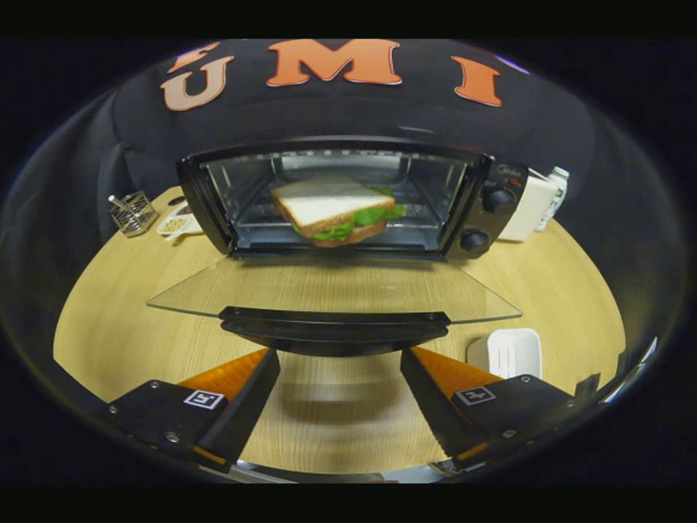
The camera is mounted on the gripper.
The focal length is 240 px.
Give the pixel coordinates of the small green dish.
can't see any small green dish
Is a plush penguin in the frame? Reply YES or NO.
NO
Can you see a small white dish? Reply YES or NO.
YES
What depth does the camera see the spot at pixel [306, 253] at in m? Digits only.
0.303
